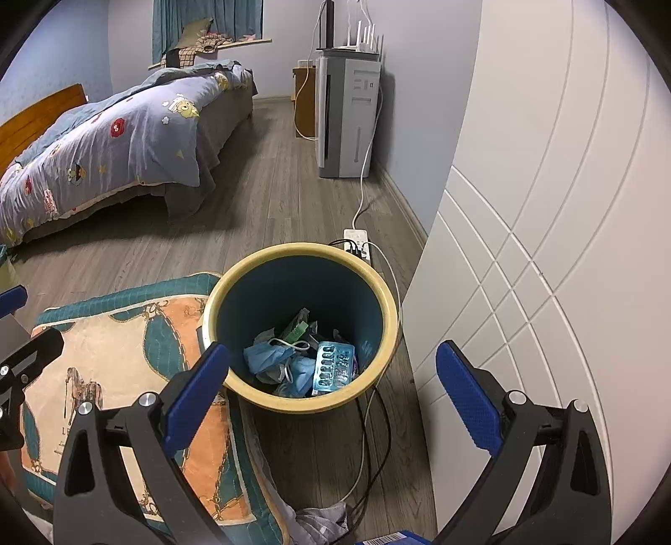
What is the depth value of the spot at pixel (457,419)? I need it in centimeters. That's 32.1 cm.
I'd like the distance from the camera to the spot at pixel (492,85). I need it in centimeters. I'd estimate 20.3 cm.
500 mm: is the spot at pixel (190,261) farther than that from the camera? Yes
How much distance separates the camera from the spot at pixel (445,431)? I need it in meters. That's 0.353 m.
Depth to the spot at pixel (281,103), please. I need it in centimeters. Approximately 251.7 cm.
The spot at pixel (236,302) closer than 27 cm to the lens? No
